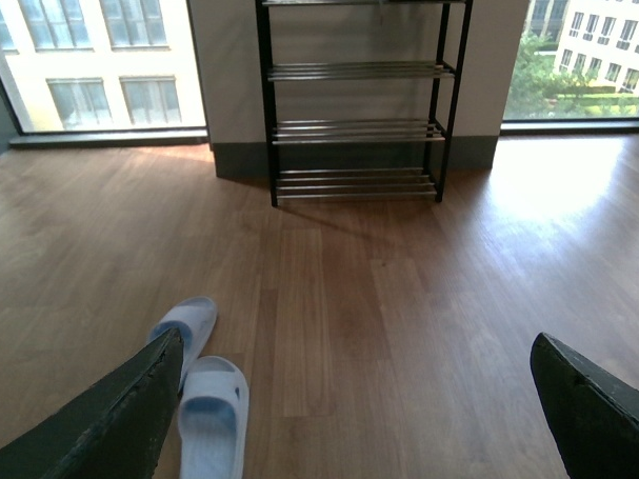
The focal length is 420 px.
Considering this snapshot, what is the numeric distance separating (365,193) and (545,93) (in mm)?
1007

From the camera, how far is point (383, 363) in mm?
730

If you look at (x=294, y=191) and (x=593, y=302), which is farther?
(x=294, y=191)

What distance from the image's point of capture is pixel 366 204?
1225 mm

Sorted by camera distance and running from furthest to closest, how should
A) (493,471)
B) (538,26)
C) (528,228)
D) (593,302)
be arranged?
(538,26)
(528,228)
(593,302)
(493,471)

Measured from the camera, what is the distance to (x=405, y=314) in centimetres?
83.4

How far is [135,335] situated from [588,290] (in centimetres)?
94.1

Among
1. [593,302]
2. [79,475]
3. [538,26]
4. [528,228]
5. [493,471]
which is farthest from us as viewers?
[538,26]

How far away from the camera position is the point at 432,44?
121.1 cm

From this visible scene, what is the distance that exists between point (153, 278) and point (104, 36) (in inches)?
42.09

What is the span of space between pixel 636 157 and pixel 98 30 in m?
1.999

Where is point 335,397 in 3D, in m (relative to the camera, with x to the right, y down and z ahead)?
(0.026, 0.257, 0.675)

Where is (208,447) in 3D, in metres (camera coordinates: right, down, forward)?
(-0.148, 0.280, 0.554)

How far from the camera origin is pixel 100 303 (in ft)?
2.829

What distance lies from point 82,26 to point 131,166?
0.527m

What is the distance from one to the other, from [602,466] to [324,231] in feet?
3.366

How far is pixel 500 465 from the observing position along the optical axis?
57.9cm

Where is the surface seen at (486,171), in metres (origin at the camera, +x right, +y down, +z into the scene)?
(0.571, -0.233, 1.426)

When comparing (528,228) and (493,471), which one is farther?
(528,228)

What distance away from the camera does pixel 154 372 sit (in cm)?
8.3

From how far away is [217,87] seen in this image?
48.48 inches

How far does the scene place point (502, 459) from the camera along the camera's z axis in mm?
587

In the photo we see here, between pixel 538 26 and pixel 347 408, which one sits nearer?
pixel 347 408
